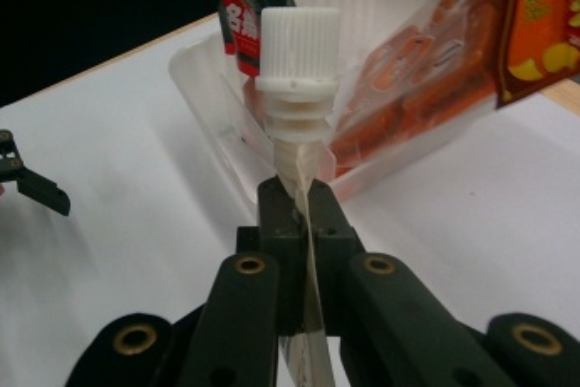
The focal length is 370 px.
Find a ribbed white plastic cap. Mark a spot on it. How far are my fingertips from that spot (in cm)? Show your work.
Where the fingertips would meet: at (288, 206), depth ≈ 11.2 cm
Ribbed white plastic cap: at (300, 29), depth ≈ 8.6 cm
Forward = object depth − fingertip depth = 8.6 − 11.2 = -2.6 cm
Right of the fingertips ≈ 0.1 cm
Down from the fingertips ≈ -4.4 cm
Straight-line distance = √(forward² + right² + down²) = √((-2.6)² + 0.1² + (-4.4)²) = 5.1 cm
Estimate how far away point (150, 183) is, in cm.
32.7
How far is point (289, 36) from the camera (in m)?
0.09
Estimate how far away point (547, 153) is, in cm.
29.7
